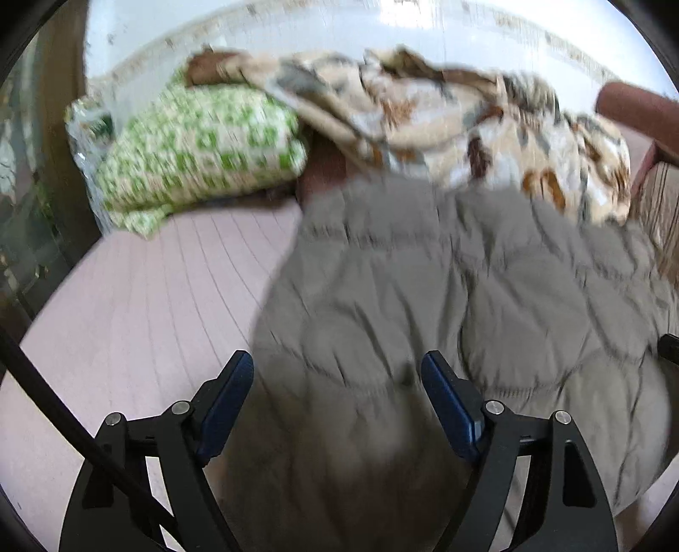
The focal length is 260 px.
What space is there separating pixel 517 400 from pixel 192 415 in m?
0.13

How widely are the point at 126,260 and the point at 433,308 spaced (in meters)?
0.50

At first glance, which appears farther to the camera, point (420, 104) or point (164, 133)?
point (420, 104)

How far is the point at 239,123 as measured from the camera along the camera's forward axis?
31.8 cm

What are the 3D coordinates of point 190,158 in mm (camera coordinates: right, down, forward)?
(-244, -207, 345)

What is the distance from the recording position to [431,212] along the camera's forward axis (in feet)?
0.61

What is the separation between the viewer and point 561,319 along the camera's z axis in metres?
0.10

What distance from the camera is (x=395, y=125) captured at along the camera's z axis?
1.245 ft

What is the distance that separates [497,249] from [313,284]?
13.2cm

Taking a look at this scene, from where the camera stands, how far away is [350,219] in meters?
0.20

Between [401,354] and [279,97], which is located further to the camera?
[279,97]

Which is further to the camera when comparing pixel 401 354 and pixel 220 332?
pixel 220 332

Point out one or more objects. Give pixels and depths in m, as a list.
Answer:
- green-and-white pillow (199, 148): 0.335 m

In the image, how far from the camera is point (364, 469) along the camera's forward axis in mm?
92

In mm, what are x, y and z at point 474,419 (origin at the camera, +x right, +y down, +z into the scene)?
(42, 42, 65)

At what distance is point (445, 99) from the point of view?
381 mm

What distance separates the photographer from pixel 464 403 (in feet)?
0.24

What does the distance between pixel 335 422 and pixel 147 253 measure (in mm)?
450
